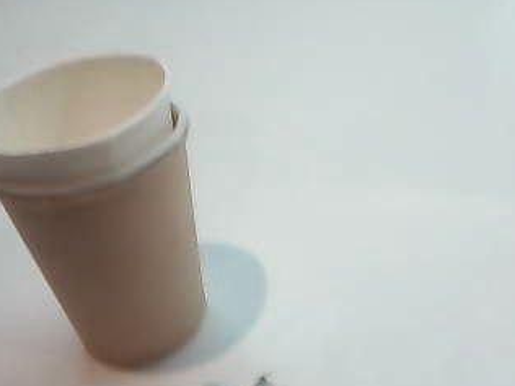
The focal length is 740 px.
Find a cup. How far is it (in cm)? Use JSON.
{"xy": [80, 142], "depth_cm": 24.2}
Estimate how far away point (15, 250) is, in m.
0.38
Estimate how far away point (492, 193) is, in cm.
37.2
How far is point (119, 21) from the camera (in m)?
0.65
